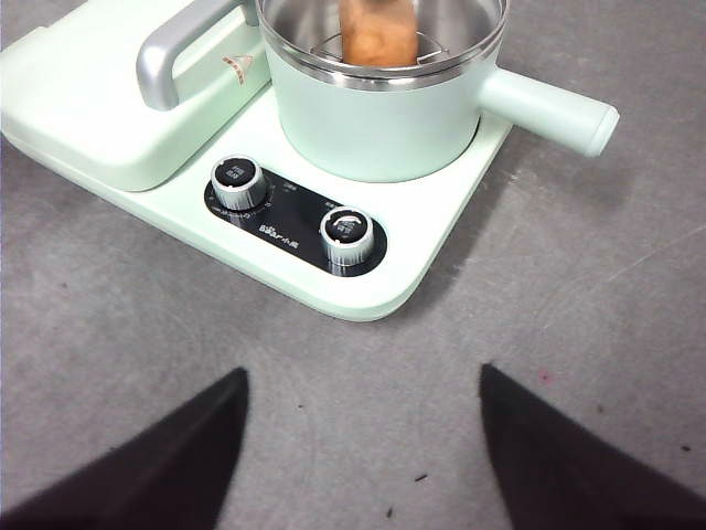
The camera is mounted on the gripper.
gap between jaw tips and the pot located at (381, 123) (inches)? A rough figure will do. about 8 in
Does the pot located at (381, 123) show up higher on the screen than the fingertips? yes
